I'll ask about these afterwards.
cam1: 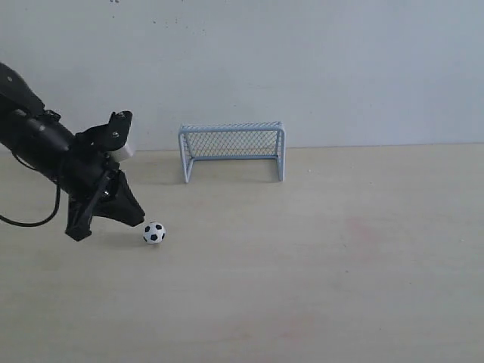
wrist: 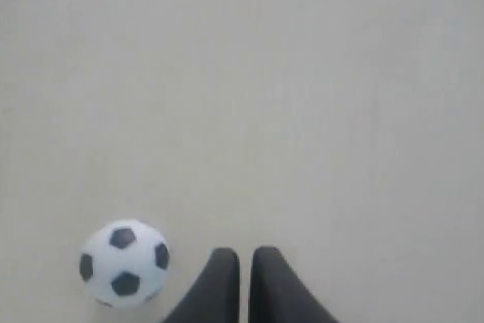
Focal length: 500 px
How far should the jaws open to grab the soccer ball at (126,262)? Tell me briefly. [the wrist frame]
Close to 0.033 m.

